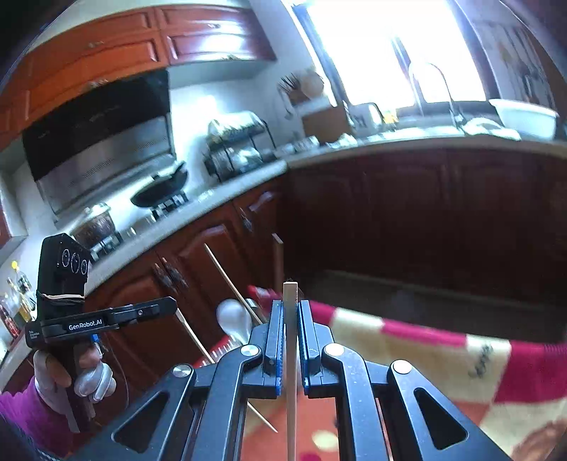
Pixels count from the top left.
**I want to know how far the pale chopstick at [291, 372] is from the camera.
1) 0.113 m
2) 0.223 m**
1

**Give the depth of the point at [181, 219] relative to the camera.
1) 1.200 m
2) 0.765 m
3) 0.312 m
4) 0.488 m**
2

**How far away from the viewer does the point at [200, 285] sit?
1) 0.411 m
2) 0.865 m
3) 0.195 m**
2

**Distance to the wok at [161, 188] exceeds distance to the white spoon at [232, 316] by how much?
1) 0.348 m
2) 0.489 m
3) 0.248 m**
2

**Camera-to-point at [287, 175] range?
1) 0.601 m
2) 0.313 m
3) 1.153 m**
3

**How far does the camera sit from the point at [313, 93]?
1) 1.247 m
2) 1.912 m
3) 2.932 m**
1

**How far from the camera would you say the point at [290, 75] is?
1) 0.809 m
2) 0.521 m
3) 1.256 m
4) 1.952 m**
3

